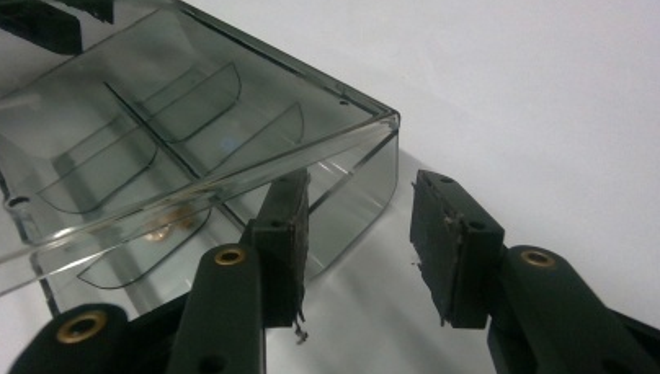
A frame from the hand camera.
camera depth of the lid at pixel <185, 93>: 23.2 cm
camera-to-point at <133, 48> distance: 21.5 cm
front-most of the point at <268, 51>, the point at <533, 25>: The point at <268, 51>
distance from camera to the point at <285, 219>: 7.4 cm
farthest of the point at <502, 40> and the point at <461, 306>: The point at <502, 40>
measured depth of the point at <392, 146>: 13.0 cm
